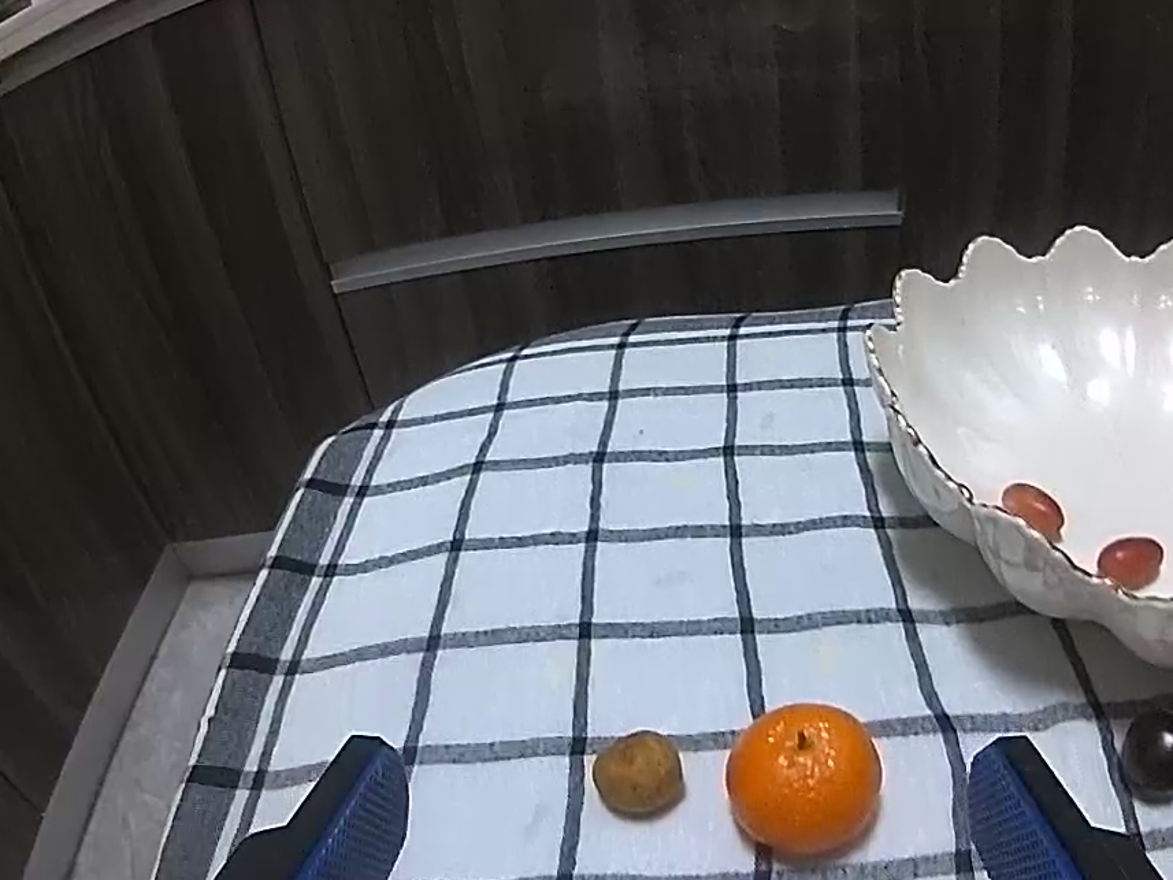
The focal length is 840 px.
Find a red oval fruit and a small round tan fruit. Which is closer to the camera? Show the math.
Red oval fruit: at (1133, 557), depth ≈ 29.0 cm
Small round tan fruit: at (639, 773), depth ≈ 24.7 cm
Depths: 24.7 < 29.0
Closer: small round tan fruit
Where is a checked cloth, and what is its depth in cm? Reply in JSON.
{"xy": [586, 538], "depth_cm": 35.6}
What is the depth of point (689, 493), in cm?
37.5
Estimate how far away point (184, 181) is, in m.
0.70
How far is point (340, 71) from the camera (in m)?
0.66
